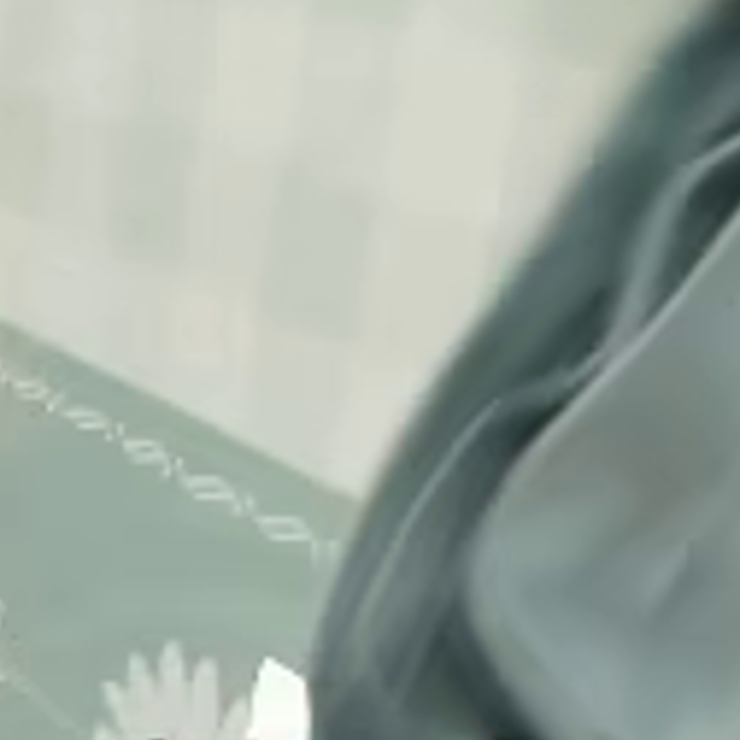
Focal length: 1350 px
Question: For this image, determine the depth of pixel 555,596. Answer in millimetres. Leave out the unit.
Answer: 312

Question: distance camera pixel 155,731
Answer in millimetres. Leave out the unit.
Answer: 444

Question: In this picture, how far from the camera is pixel 302,660? Answer in millimetres. Leave out the unit.
Answer: 387

Question: Give the 3D distance separating pixel 249,443 and pixel 349,695. Answer in millimetres. Leave out the unit.
Answer: 82

Question: whether pixel 648,314 is farther from the viewer than pixel 255,607
Answer: Nope.

